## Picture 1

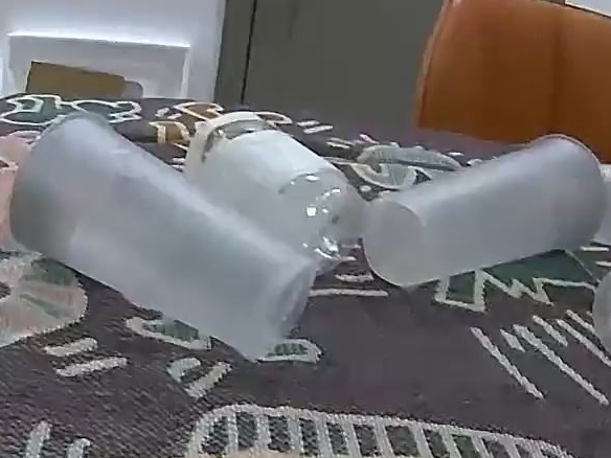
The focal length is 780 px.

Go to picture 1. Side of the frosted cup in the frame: left.
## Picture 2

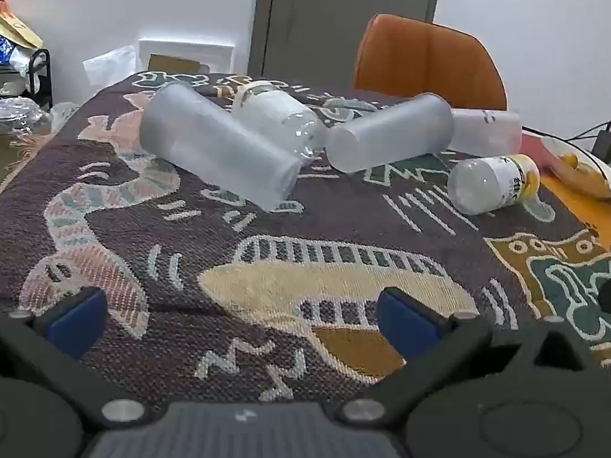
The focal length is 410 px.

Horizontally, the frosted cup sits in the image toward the left.
